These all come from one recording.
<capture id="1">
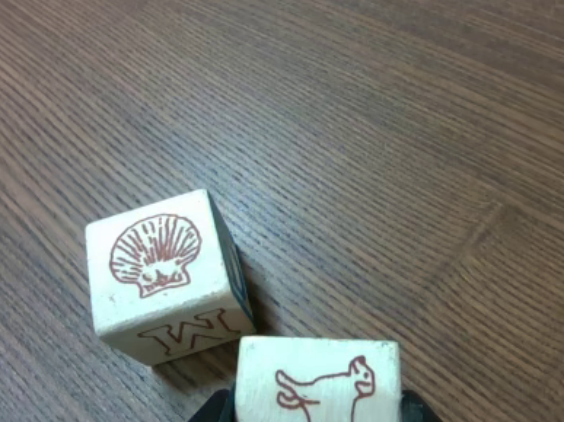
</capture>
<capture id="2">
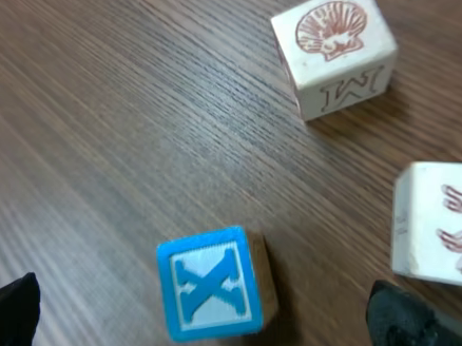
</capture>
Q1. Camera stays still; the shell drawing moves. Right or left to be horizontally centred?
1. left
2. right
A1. 1

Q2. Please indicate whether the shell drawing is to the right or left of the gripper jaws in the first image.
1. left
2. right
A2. 1

